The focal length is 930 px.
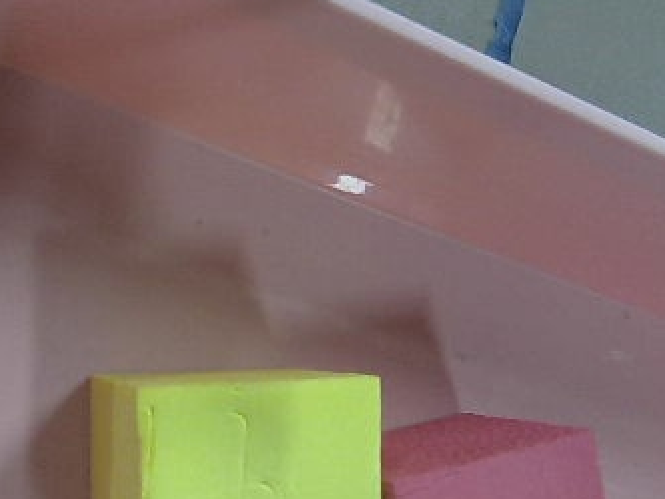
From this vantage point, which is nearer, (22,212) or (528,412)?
(22,212)

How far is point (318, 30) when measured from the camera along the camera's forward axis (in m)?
0.197

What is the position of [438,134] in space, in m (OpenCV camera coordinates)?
(0.026, -0.028, 0.232)

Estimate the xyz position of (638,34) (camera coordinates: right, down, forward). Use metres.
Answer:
(0.110, -0.078, 0.352)

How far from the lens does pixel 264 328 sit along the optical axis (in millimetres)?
280

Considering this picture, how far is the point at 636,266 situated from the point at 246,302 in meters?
0.119

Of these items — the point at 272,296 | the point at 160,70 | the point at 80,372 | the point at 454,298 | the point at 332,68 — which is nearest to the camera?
the point at 332,68

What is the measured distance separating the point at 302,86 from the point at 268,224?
2.69 inches

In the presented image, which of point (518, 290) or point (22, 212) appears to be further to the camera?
point (518, 290)

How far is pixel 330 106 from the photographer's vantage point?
232 mm

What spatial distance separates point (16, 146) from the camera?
255 millimetres

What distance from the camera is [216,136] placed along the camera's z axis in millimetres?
271

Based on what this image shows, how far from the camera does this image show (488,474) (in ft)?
0.775

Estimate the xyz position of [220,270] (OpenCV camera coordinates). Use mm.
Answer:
(-33, 6, 276)

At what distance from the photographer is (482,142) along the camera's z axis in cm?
23.1

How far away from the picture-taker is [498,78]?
20.0cm

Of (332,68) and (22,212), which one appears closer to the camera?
(332,68)

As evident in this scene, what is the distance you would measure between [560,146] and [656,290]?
10.7 cm

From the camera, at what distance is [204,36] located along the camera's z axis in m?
0.212

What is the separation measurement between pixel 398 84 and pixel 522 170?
48mm

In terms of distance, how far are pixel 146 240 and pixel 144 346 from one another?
0.031m

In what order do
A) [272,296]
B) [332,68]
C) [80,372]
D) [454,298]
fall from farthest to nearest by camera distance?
[454,298] → [272,296] → [80,372] → [332,68]

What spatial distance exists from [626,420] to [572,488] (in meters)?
0.094
